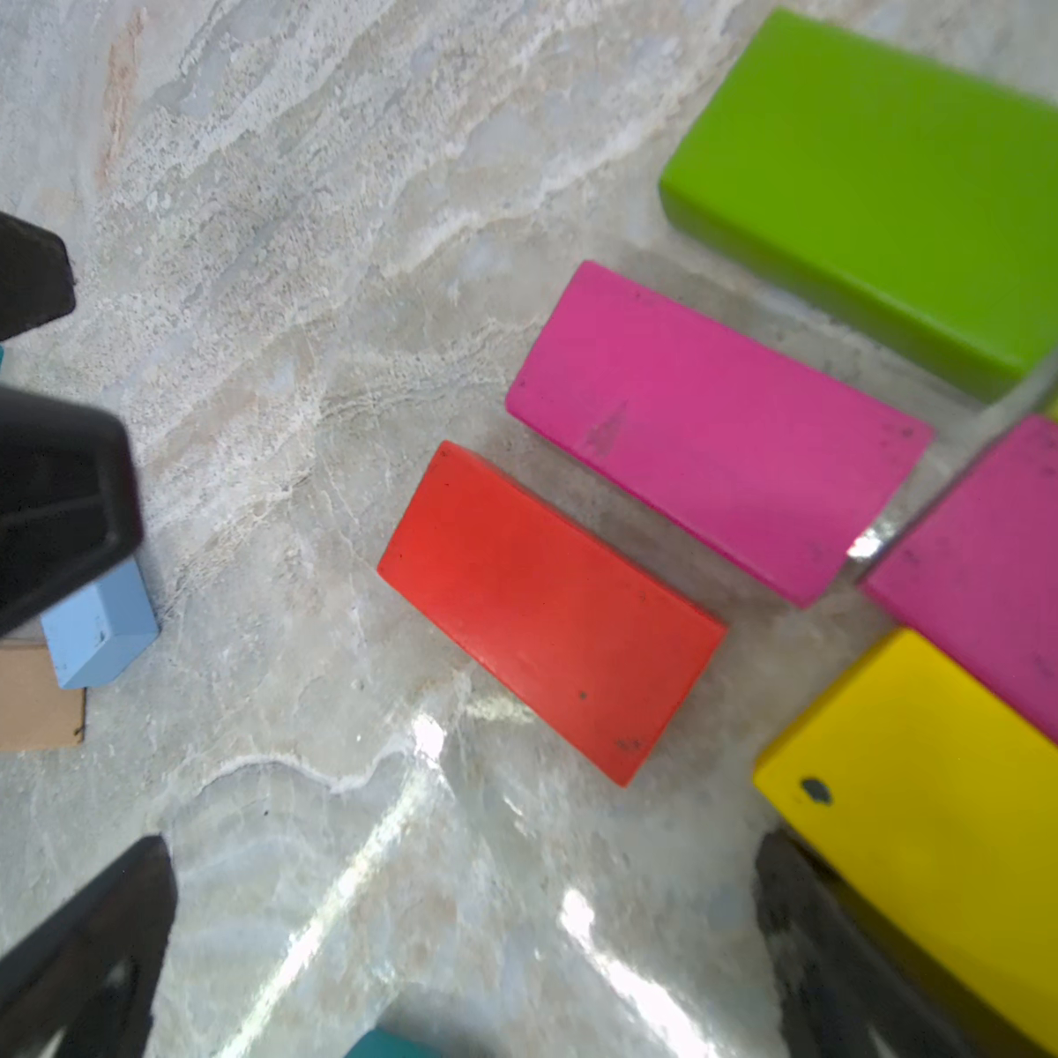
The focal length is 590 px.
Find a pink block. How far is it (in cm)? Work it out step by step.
Position in the image: (755, 450)
Edge pixels: (551, 315), (870, 520)
Size in pixels = sqrt((870 - 551)**2 + (520 - 315)**2) = 379 px
Real size ~ 6.0 cm
Depth = focal length * real size / size in pixels = 590 * 6.0 / 379 = 9.3 cm
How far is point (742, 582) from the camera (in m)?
0.104
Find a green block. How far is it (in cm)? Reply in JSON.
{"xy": [937, 204], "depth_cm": 8.3}
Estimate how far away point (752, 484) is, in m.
0.091
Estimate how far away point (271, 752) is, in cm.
15.0
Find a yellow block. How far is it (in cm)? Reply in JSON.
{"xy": [1008, 861], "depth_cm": 7.5}
